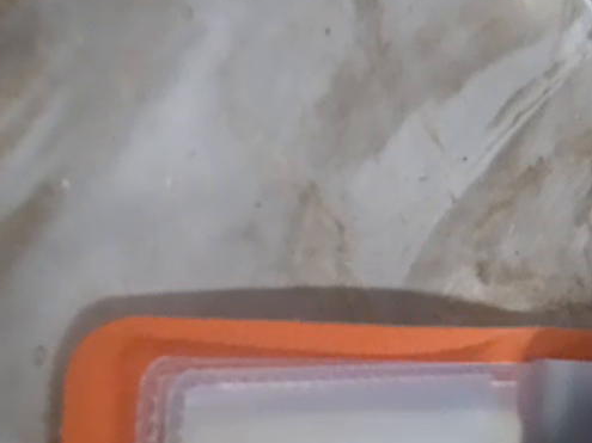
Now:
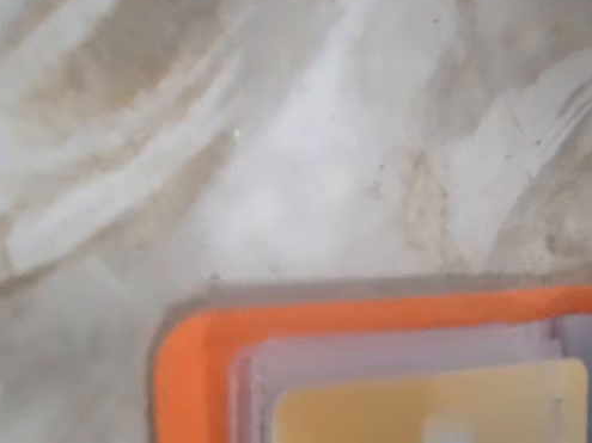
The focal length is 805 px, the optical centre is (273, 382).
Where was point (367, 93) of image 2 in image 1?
[237, 122]
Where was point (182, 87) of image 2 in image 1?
out of view
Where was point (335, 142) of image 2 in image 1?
[196, 181]
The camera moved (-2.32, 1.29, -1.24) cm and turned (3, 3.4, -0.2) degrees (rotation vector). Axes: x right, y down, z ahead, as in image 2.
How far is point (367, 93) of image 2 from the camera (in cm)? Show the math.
Match in image 1: (237, 122)
Lens distortion: small, but non-square pixels can throw off triangulation
Estimated depth ~ 11.1 cm
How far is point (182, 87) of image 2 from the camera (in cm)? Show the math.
Match in image 1: out of view, so can't triangulate
Estimated depth ~ 9.4 cm
